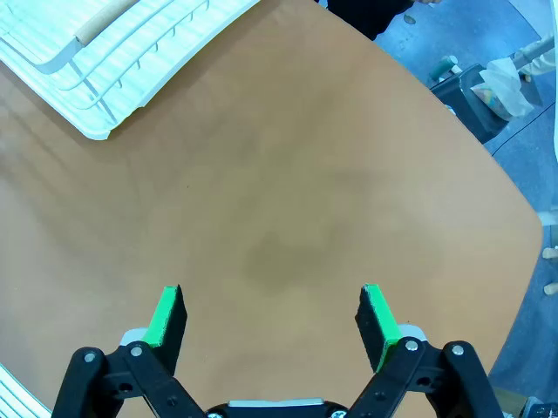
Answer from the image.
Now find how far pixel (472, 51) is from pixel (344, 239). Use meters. 1.782 m
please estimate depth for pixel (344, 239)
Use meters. 0.318 m
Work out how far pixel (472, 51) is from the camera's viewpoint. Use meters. 1.398 m
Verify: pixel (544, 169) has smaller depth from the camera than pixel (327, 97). No
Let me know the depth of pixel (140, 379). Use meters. 0.079 m
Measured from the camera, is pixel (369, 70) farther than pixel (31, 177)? Yes
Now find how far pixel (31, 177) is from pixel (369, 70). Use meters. 0.408 m
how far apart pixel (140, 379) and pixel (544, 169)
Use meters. 2.184 m
